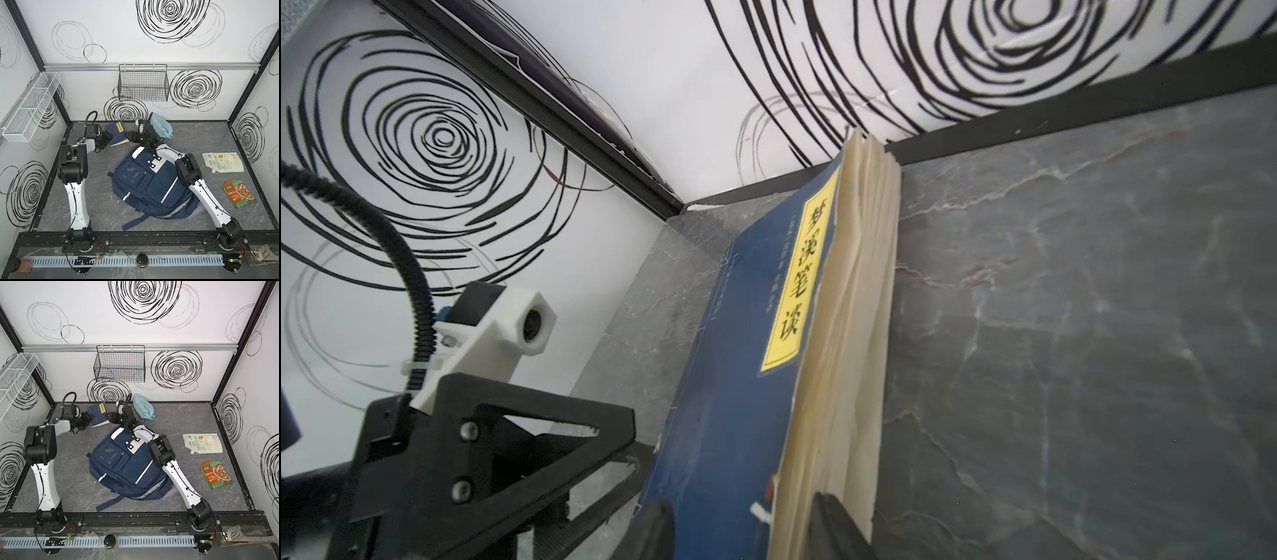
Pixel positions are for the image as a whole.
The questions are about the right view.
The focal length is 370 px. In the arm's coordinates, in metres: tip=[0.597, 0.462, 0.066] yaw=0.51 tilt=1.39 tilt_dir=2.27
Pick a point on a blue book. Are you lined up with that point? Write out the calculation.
Blue book: at (737, 375)
Spot straight below the gripper: (767, 525)
Offset right in the picture ≈ -0.024 m
Offset up in the picture ≈ 0.066 m
Picture right, in the arm's axes = (cos(yaw), sin(yaw)) = (cos(0.51), sin(0.51)) = (0.873, 0.488)
Picture up, in the arm's axes = (-sin(yaw), cos(yaw)) = (-0.488, 0.873)
Move = offset right × picture right + offset up × picture up = -0.024 × (0.873, 0.488) + 0.066 × (-0.488, 0.873) = (-0.053, 0.046) m
Target = tip + move = (0.597, 0.462) + (-0.053, 0.046) = (0.544, 0.508) m
Length of the move = √((-0.053)² + 0.046²) = 0.070 m
Lined up (within 0.02 m)? 0.070 ≥ 0.02, so no
